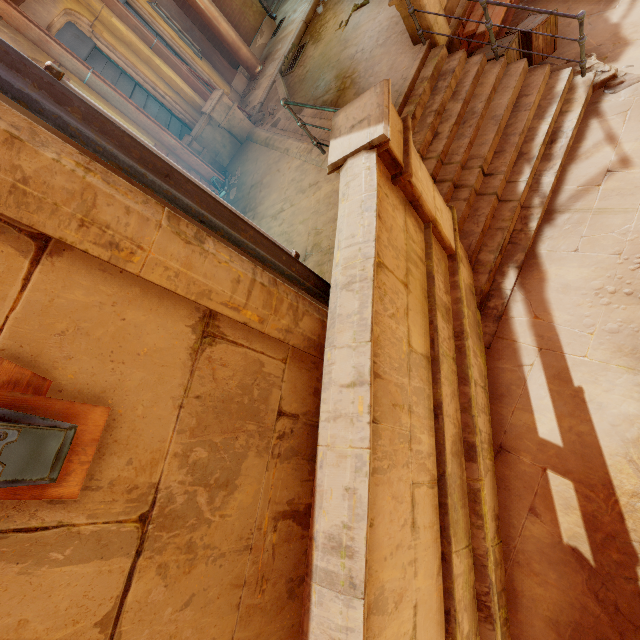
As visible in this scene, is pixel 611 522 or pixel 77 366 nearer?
pixel 77 366

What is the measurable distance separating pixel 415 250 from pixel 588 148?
164 inches

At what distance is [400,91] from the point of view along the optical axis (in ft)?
18.6

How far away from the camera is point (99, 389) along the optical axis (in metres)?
1.25

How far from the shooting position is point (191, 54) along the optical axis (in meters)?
9.26

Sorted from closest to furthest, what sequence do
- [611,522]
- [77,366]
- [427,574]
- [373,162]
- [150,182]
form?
[77,366] → [150,182] → [427,574] → [373,162] → [611,522]

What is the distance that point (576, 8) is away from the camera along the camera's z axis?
250 inches

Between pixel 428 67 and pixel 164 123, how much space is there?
5.65 m

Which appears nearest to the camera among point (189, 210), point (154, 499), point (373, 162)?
point (154, 499)

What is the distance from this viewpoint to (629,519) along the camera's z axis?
9.66 ft

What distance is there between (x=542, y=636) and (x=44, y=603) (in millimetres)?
4028

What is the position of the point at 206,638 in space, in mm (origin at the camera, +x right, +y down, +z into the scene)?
(-522, 1465, 1472)

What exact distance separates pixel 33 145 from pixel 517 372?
4.88 meters

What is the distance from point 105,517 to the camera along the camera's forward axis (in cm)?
122

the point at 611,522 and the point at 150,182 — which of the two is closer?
the point at 150,182

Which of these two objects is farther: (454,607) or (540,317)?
(540,317)

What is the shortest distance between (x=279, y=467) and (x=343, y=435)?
48 cm

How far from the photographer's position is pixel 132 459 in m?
1.31

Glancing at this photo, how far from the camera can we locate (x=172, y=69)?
24.7ft

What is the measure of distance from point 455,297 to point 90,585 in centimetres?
358

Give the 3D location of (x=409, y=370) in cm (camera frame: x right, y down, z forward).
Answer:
(67, 38, 238)

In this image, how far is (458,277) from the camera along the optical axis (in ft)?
12.0

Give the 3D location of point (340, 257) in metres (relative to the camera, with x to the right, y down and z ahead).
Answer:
(0.15, -0.45, 2.29)
